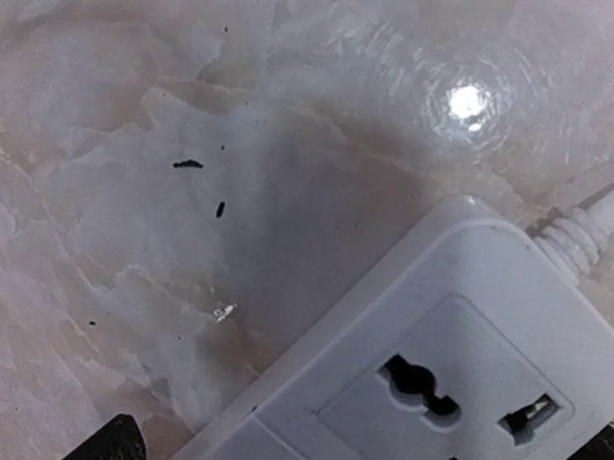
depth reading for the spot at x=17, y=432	14 cm
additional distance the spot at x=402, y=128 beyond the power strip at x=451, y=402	2 cm
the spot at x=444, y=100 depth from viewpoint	10 cm
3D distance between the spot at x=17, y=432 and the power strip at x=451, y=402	15 cm
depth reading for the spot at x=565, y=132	9 cm
